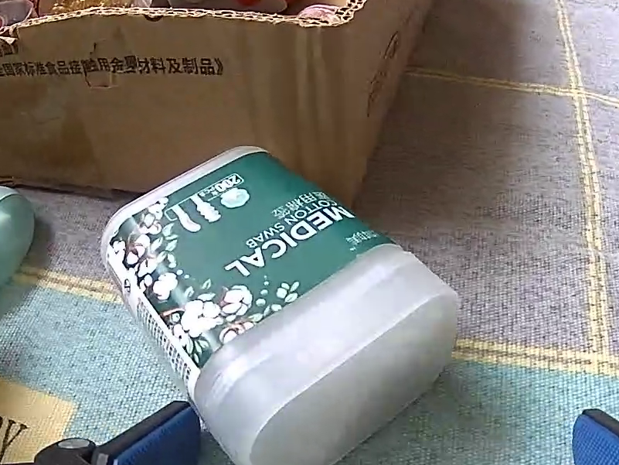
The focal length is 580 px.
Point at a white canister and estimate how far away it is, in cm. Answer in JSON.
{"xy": [298, 326], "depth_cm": 12.2}
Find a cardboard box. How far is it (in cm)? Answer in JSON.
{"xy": [92, 98], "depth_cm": 17.1}
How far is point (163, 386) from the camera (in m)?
0.160
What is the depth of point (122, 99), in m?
0.169
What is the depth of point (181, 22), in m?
0.146
